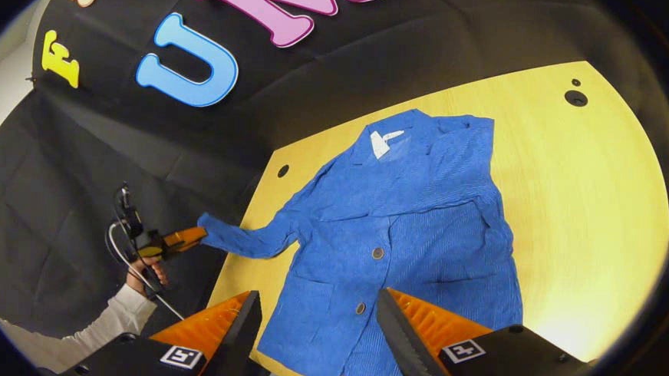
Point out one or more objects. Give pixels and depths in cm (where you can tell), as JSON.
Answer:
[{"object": "yellow table", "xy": [584, 201]}, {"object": "blue jacket", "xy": [401, 247], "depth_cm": 38.3}]

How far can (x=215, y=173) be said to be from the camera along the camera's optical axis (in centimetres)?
101.8

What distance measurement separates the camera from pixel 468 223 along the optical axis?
330mm

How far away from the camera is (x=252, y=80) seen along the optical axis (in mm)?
555

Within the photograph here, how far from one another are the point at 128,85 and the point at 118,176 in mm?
512

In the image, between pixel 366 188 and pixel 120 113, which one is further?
pixel 120 113

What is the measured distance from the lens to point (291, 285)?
49.7cm

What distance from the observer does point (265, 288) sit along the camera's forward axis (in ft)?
1.855

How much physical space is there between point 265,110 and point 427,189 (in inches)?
20.32

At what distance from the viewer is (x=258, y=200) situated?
84.0 cm

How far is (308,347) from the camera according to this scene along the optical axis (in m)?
0.352

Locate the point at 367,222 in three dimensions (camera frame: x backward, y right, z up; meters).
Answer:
(-0.464, 0.065, -0.074)

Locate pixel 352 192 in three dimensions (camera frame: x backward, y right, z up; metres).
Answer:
(-0.536, 0.040, -0.012)

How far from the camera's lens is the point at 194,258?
110.3 cm

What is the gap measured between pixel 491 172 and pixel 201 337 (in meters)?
0.440

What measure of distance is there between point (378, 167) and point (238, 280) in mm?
551

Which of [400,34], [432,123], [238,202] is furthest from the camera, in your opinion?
[238,202]

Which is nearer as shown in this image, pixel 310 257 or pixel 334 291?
pixel 334 291
